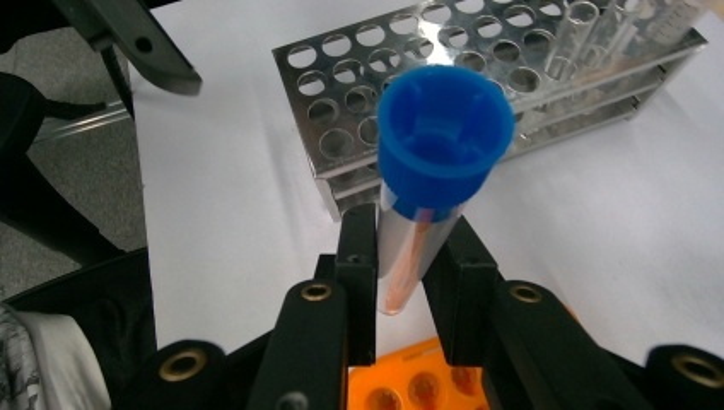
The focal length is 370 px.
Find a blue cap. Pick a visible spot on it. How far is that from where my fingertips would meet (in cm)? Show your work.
Where the fingertips would meet: pixel (391, 226), depth ≈ 11.2 cm
Blue cap: pixel (443, 111), depth ≈ 4.3 cm
Ahead = object depth - fingertip depth = 4.3 - 11.2 = -6.9 cm
Right of the fingertips ≈ 0.1 cm
Down from the fingertips ≈ -1.7 cm
Straight-line distance = sqrt(ahead^2 + right^2 + down^2) = sqrt((-6.9)^2 + 0.1^2 + (-1.7)^2) = 7.1 cm
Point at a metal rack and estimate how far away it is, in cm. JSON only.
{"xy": [490, 36], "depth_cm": 23.3}
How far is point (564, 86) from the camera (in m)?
0.215
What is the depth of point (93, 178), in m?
1.109
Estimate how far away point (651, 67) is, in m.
0.237
